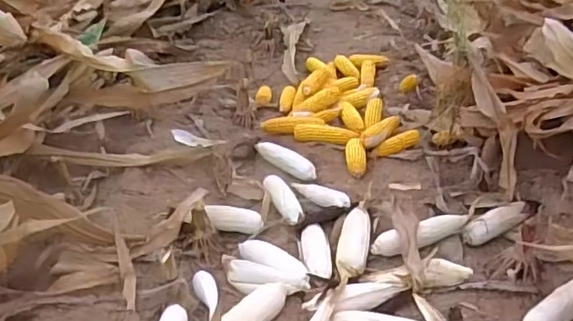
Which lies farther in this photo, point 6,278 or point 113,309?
point 6,278

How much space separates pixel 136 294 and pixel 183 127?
2.268ft

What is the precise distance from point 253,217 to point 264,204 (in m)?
0.066

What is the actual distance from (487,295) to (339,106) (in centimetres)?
81.7

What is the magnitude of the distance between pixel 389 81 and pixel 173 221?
107.6 centimetres

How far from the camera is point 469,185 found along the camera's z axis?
142.0cm

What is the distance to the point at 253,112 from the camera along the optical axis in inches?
70.48

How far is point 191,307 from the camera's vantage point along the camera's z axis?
1111mm

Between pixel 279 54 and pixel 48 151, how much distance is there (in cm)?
100.4

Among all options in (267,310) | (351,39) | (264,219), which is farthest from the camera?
(351,39)

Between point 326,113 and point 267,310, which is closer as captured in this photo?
point 267,310

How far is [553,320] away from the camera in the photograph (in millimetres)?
1044

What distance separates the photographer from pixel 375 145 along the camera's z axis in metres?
1.606

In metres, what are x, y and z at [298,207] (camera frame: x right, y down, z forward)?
(0.029, 0.110, 1.344)

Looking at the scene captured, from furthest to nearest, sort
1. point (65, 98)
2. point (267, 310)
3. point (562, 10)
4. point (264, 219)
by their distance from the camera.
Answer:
point (65, 98) > point (562, 10) > point (264, 219) > point (267, 310)

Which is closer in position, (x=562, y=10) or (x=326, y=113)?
(x=562, y=10)

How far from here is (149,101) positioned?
72.24 inches

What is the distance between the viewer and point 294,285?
110.7 cm

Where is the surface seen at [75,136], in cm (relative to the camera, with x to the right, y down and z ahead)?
(-59.4, -6.8, 162.9)

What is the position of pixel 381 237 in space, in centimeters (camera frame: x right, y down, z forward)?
(20.6, 16.7, 126.2)

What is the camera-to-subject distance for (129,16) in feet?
6.767

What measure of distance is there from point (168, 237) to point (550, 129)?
2.869ft

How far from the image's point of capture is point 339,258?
1.172 m
